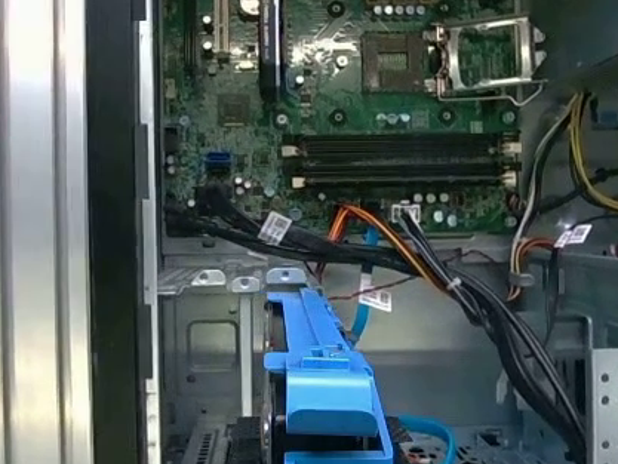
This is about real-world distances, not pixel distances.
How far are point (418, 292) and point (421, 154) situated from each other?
101 millimetres

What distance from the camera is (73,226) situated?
0.412 meters

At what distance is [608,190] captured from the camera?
0.427 meters

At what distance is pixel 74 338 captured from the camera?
412 millimetres

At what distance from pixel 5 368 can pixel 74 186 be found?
140mm

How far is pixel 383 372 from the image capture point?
1.412 ft

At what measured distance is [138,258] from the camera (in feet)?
0.801

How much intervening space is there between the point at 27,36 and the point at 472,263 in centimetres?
35.7

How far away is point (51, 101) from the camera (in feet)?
1.347

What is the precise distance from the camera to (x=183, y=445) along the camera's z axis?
1.300ft

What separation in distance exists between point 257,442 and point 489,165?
31.3 centimetres

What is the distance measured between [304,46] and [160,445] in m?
0.273

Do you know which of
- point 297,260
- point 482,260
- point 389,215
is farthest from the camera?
point 482,260

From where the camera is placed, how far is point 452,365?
433mm

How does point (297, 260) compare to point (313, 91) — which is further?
point (313, 91)

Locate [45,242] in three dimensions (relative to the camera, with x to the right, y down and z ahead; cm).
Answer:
(-18.9, 0.7, 41.0)

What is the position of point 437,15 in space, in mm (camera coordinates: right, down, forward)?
(89, -150, 408)

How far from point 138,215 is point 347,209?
0.163 m

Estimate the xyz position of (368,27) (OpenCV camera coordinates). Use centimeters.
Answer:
(4.1, -14.2, 40.5)

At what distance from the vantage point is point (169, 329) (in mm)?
415

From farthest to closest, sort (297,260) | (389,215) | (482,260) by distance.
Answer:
1. (482,260)
2. (389,215)
3. (297,260)

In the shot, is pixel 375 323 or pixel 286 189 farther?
pixel 375 323
